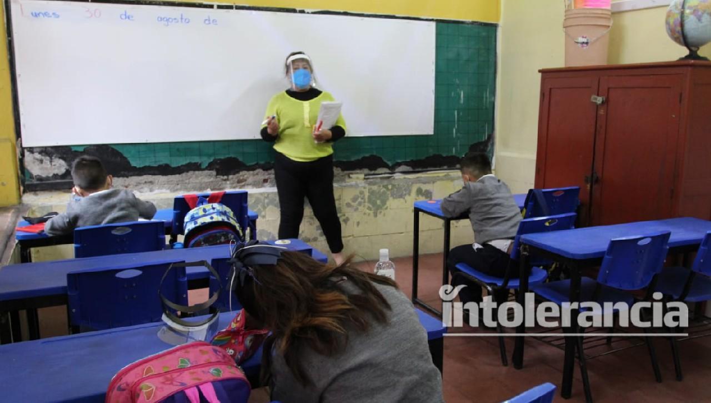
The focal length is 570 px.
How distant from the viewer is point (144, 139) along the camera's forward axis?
4441 mm

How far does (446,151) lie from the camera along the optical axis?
5633 mm

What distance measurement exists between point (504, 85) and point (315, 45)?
2.01 metres

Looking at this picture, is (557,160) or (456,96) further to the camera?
(456,96)

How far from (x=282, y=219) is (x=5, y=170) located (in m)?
2.01

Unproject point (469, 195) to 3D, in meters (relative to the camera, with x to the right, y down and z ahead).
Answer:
(0.69, -0.04, 3.48)

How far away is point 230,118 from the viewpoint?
469 centimetres

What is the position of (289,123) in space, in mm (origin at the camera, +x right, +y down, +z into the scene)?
(-524, -623, 4574)

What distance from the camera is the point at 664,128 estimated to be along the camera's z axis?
3611 millimetres

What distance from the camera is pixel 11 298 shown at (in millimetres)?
2035

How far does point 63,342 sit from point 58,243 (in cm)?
185

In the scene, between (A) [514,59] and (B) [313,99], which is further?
(A) [514,59]

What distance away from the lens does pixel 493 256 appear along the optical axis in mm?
3305

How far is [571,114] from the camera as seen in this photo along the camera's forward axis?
4215 millimetres

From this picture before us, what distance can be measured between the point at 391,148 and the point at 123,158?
2.34 m

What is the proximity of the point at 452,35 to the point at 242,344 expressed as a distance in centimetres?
459

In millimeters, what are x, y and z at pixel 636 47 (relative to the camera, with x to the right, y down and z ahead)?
(2156, -1179, 4406)

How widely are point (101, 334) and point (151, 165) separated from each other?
9.93 feet

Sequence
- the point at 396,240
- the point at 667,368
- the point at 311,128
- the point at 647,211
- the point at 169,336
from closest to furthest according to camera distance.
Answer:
1. the point at 169,336
2. the point at 667,368
3. the point at 647,211
4. the point at 311,128
5. the point at 396,240

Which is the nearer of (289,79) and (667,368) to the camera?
(667,368)

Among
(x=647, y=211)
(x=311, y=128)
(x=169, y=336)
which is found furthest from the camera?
(x=311, y=128)

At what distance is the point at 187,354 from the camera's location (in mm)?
1278

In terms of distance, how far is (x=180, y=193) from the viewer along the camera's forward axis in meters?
4.61
